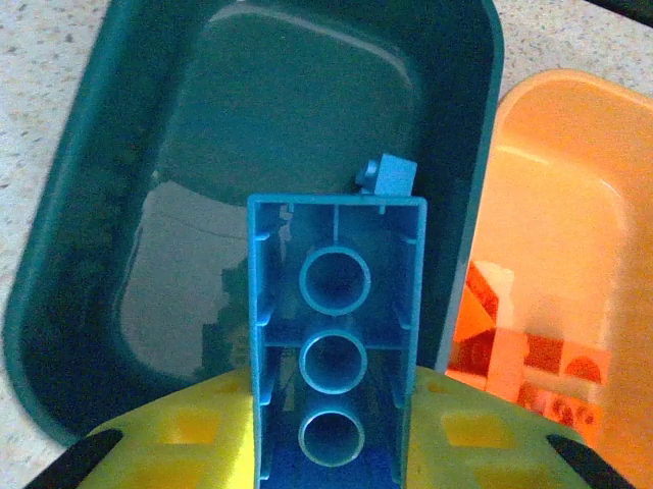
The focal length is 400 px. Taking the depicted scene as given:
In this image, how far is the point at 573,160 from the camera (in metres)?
0.254

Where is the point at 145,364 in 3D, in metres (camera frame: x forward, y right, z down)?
(0.198, -0.091, 0.060)

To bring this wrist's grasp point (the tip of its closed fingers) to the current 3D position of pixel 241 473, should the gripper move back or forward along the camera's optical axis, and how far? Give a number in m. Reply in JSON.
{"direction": "back", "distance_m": 0.021}

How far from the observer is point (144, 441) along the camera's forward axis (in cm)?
6.3

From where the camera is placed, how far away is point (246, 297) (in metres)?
0.212

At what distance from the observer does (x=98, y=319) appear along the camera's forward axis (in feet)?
0.622

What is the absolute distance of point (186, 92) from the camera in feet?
0.702

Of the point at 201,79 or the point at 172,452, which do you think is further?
the point at 201,79

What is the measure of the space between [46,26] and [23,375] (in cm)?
18.0

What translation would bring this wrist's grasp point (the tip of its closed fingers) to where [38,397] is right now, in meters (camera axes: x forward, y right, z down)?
(0.041, -0.100, 0.018)

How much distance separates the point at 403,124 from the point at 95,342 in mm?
201

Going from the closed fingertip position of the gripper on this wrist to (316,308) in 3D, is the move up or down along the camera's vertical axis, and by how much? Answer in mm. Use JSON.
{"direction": "up", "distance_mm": 22}

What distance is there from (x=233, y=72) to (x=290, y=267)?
0.174 m

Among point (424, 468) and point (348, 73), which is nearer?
point (424, 468)

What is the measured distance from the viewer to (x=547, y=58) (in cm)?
27.0

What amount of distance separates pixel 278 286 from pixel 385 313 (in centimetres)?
2.4

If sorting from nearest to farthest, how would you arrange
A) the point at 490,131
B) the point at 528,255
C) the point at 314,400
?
the point at 314,400
the point at 490,131
the point at 528,255

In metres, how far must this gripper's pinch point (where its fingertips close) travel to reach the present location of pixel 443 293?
0.093

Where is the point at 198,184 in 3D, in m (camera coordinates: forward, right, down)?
(0.212, -0.068, -0.032)

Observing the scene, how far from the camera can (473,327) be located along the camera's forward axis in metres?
0.211

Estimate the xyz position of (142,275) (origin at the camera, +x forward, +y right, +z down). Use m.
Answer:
(0.202, -0.094, 0.016)

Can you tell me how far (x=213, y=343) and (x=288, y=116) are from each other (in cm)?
13.1

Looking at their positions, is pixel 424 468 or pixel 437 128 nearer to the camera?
pixel 424 468

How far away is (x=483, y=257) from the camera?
244 millimetres

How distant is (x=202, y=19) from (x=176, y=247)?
0.404 feet

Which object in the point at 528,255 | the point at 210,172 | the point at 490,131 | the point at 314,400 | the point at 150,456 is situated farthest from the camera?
the point at 528,255

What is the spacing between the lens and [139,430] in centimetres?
6.5
